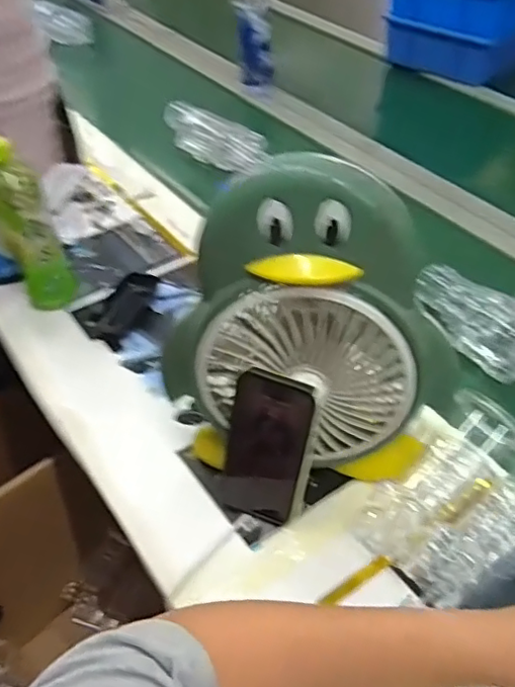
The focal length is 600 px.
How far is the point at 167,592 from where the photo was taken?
50.1 cm

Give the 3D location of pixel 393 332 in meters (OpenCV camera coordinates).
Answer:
(0.110, -0.007, 0.474)

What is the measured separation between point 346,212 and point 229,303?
0.116 metres

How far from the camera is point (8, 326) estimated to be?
81.0cm

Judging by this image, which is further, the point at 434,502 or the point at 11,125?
the point at 11,125

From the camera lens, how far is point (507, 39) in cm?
129.3

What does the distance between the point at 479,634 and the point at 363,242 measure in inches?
10.80

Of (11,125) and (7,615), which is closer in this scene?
(7,615)

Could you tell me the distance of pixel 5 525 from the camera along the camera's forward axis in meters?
0.774

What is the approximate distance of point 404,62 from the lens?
1348 mm

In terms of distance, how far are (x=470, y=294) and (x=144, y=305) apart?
0.414 metres

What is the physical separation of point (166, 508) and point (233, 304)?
0.219 m

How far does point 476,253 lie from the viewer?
33.13 inches

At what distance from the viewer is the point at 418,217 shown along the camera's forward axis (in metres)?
0.854

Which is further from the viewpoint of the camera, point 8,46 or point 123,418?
point 8,46

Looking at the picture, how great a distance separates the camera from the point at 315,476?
58.7 cm

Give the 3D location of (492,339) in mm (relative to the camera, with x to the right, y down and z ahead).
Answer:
(269, -2, 667)

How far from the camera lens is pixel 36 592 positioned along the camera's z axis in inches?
33.44

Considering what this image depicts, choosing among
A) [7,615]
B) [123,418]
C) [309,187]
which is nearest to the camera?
[309,187]

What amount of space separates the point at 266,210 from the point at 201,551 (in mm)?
301

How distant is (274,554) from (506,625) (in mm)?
261

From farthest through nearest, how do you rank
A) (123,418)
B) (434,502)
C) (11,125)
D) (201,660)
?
(11,125) → (123,418) → (434,502) → (201,660)

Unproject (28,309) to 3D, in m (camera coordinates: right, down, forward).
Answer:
(-0.294, -0.038, 0.819)
